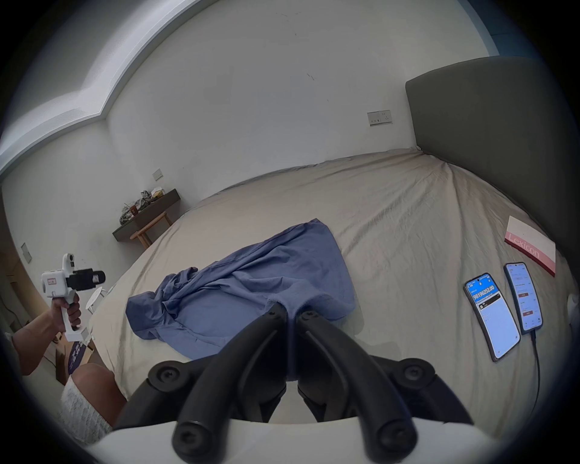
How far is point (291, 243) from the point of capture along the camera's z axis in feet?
1.518

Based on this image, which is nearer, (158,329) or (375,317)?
(375,317)

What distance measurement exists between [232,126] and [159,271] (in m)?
1.150

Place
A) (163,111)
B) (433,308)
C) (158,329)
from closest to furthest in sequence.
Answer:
(433,308) < (158,329) < (163,111)

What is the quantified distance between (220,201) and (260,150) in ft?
1.637

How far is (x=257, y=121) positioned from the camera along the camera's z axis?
1.102 m

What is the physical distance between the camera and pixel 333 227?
18.61 inches

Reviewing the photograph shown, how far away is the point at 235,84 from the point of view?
3.078ft

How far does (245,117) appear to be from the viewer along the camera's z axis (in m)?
1.095

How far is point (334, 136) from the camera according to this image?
1.075 m

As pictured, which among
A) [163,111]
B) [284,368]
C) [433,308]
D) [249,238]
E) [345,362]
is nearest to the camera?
[345,362]

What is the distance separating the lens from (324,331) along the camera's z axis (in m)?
0.070

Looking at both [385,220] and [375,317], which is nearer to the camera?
[375,317]

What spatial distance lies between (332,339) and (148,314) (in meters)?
0.484

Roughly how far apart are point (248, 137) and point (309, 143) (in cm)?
47.9

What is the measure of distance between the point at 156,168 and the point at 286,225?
186.4cm

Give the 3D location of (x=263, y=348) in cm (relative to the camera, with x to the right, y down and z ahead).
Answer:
(-1.1, 4.9, 6.1)

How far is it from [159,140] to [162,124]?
17.6cm

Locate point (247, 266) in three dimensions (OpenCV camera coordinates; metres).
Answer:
(-0.106, 0.086, 0.423)

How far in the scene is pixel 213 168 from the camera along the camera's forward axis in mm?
1384

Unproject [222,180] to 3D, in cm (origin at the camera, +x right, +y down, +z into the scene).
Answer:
(-60.7, -46.8, 144.1)

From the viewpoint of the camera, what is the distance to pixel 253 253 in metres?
0.441
